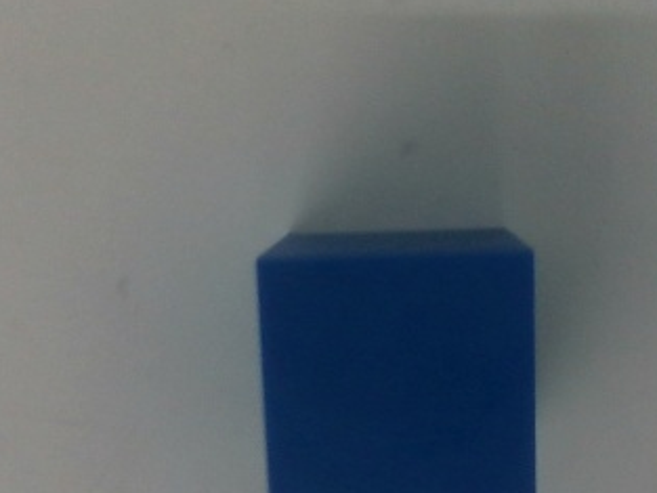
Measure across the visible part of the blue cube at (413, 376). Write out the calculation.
Real size ≈ 4.9 cm
Edges: (263, 380), (534, 374)
Size in the image = √((534 − 263)² + (380 − 374)²) = 271 px
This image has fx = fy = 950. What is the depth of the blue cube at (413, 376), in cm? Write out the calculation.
Distance from the camera = focal length × real size / size in the image = 950 × 4.9 / 271 = 17.2 cm
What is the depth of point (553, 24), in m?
0.210
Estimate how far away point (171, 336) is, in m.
0.223
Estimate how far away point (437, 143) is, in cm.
21.4
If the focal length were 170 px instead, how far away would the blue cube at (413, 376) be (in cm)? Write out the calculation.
Distance from the camera = focal length × real size / size in the image = 170 × 4.9 / 271 = 3.1 cm
